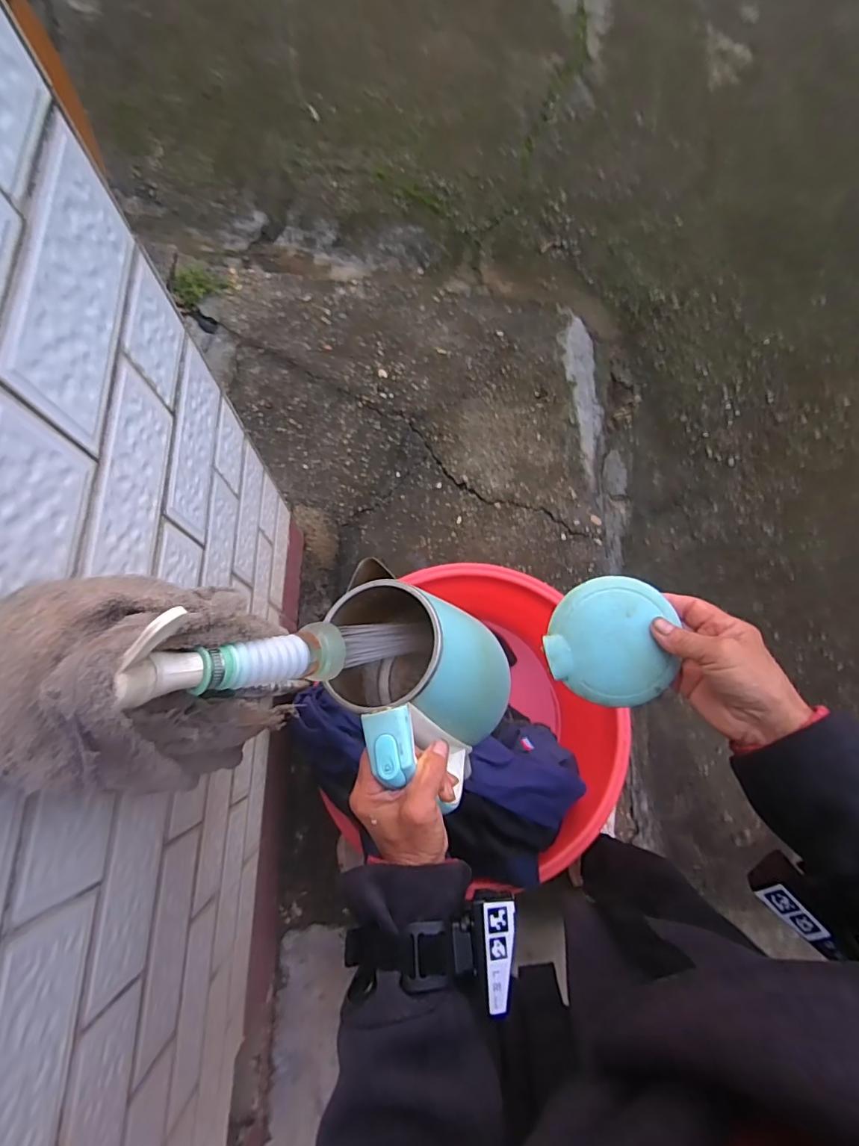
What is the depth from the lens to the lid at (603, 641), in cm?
39.2
